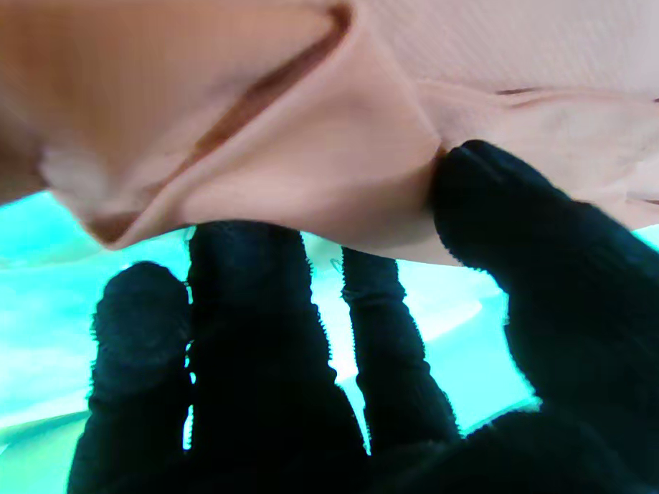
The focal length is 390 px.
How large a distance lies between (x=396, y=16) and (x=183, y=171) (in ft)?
0.172

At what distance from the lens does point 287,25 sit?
0.227 ft

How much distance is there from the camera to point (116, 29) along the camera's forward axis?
2.38 inches

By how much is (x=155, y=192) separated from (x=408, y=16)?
0.063 meters

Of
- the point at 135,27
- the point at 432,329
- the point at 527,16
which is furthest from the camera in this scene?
the point at 432,329

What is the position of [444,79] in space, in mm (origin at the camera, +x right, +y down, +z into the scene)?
(27, -40, 95)

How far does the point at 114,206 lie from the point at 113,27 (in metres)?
0.039

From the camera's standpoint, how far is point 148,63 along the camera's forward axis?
0.066 metres

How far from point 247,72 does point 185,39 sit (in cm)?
1.2

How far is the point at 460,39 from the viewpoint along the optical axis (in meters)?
0.086

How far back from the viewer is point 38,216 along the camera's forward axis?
0.316ft

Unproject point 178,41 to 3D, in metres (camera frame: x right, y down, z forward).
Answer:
(-0.026, -0.035, 0.065)

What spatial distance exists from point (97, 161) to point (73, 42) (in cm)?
2.3

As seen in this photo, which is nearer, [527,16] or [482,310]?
[527,16]

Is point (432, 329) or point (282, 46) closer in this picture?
point (282, 46)

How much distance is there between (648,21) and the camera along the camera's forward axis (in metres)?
0.098

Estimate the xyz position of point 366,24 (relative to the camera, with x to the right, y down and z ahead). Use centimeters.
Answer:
(0.7, -4.2, 7.4)

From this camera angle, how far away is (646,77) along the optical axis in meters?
0.117

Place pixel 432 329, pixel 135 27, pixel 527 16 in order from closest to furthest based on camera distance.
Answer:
pixel 135 27 → pixel 527 16 → pixel 432 329

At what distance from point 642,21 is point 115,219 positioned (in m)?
0.134

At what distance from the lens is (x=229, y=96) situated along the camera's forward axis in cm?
7.5

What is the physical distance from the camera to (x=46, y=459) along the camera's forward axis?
23.9 centimetres

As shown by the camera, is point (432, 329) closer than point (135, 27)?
No
